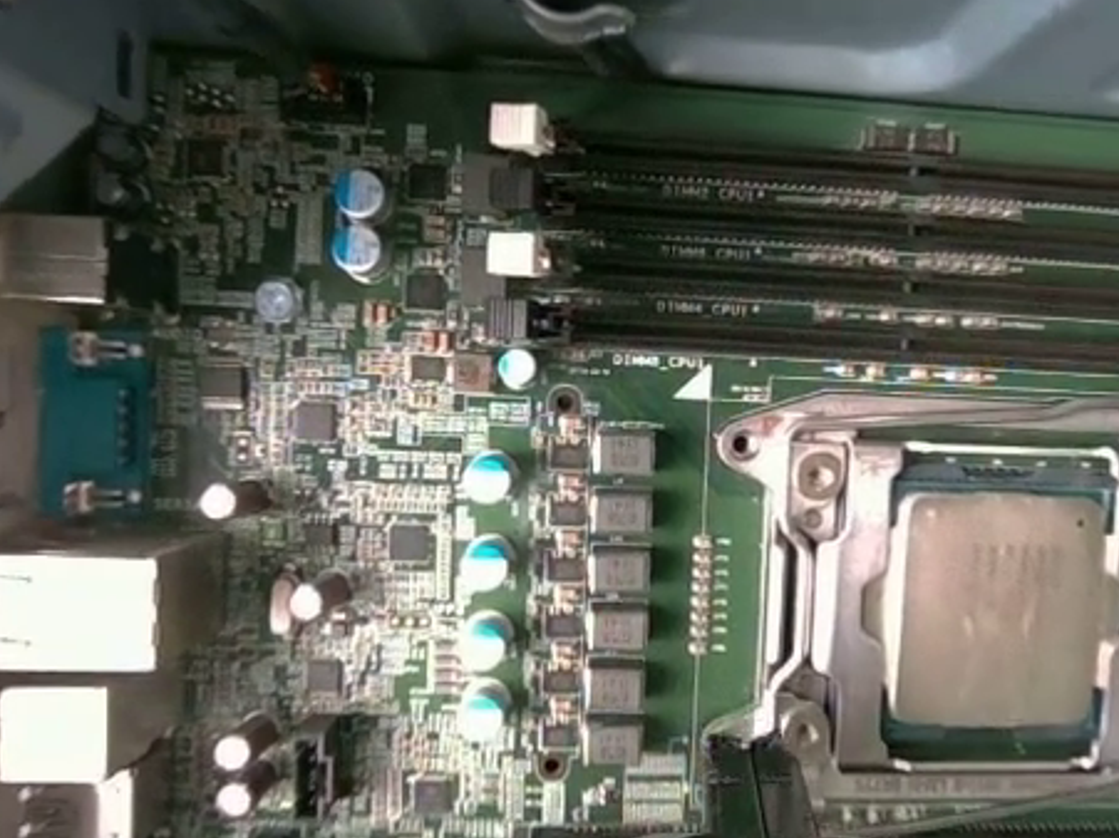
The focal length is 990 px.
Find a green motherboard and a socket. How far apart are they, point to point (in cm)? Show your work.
Green motherboard: at (380, 586), depth ≈ 17.7 cm
Socket: at (981, 588), depth ≈ 17.9 cm
Difference in the image plane ≈ 10.9 cm
Depth difference = 17.9 - 17.7 = 0.2 cm
Total distance = √(difference in the image plane² + depth difference²) = √(10.9² + 0.2²) = 10.9 cm
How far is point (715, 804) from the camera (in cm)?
13.6
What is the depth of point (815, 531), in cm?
18.0
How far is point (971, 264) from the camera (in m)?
0.181
